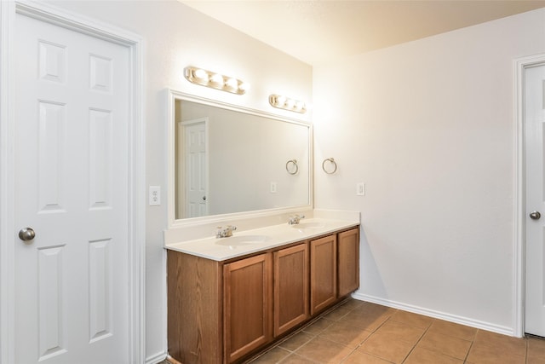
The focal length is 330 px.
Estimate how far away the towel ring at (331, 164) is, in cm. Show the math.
Edge pixels: (329, 157), (329, 174)
Real span: about 17.2 cm
Span in pixels = 174 - 157 = 17 px
Depth = focal length * real span / span in pixels = 330 * 17.2 / 17 = 333.9 cm
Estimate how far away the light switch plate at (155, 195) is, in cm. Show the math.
Edge pixels: (154, 185), (154, 205)
Real span: about 12.7 cm
Span in pixels = 205 - 185 = 20 px
Depth = focal length * real span / span in pixels = 330 * 12.7 / 20 = 209.6 cm
